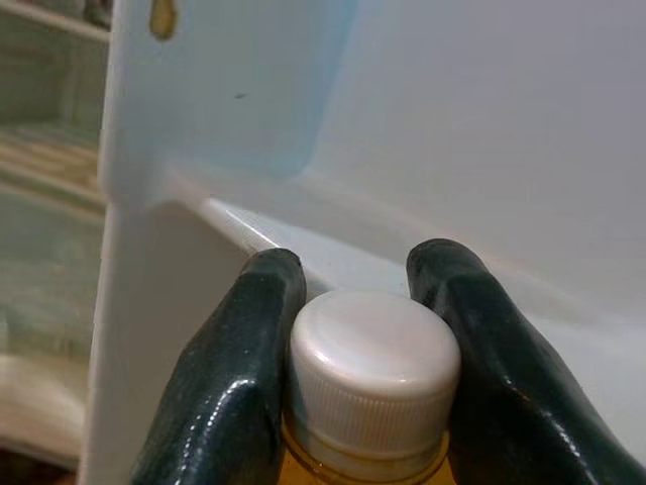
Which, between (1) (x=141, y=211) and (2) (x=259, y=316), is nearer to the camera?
(2) (x=259, y=316)

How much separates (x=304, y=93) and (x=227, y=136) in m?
0.04

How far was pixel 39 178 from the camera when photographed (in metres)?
0.42

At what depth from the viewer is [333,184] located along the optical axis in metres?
0.18

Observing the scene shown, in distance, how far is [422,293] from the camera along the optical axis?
8.5 centimetres

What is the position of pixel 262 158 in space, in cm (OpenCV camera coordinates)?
(-2.7, -3.6, 18.4)

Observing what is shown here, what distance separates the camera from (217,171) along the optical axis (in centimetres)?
16.4

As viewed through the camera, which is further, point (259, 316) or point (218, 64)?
point (218, 64)

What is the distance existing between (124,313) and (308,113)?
0.12 meters

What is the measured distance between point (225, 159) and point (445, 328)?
128mm

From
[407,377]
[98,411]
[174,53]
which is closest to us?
[407,377]

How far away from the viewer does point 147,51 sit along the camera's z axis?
14.3cm

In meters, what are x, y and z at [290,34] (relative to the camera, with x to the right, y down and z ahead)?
(-0.014, -0.084, 0.170)

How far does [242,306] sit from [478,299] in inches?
1.56

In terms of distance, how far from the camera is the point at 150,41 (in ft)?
0.47

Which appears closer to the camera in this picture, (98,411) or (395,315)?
(395,315)

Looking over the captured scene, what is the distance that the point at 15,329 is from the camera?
497 millimetres

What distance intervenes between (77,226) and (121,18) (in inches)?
13.96

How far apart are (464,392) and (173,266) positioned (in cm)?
14.4

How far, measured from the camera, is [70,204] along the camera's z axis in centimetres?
42.0

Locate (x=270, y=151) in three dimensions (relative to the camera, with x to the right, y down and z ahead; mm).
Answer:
(-24, -39, 186)

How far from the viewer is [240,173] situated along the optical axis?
170mm

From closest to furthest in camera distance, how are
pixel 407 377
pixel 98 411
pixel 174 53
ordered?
pixel 407 377, pixel 174 53, pixel 98 411
